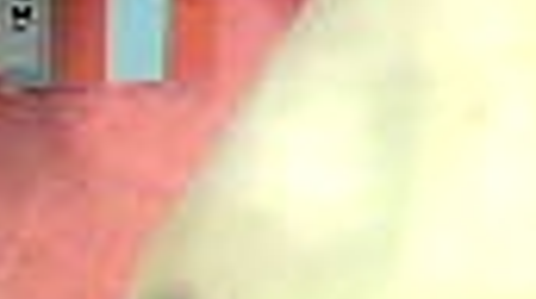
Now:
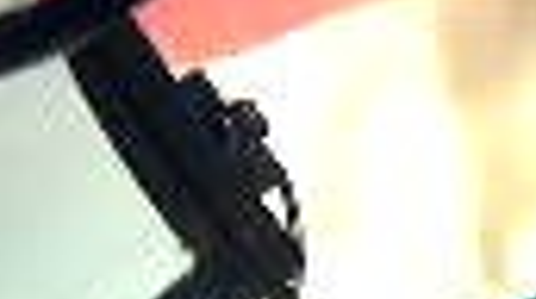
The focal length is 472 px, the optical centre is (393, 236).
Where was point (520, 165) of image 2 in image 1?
out of view
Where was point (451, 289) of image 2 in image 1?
out of view
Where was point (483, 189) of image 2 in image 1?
out of view
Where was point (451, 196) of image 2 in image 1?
out of view
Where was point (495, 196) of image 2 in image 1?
out of view
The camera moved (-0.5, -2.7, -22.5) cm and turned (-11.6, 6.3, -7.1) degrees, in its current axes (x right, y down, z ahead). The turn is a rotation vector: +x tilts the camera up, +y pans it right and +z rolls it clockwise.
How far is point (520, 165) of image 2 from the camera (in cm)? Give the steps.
In image 1: out of view, so can't triangulate
Depth by eye ≈ 36.6 cm
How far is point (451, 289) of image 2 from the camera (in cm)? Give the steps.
In image 1: out of view, so can't triangulate
Depth by eye ≈ 39.8 cm
